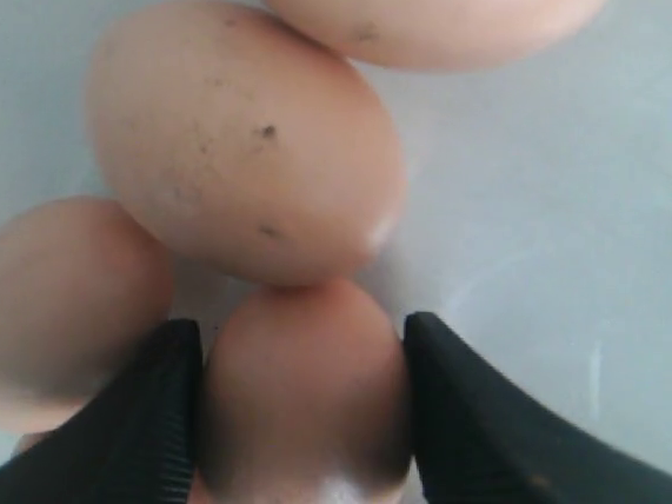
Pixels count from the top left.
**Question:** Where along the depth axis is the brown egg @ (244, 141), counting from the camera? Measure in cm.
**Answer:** Around 8 cm.

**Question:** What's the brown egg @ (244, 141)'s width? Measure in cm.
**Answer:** Around 4 cm.

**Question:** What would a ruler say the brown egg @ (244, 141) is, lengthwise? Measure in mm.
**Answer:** Around 57 mm.

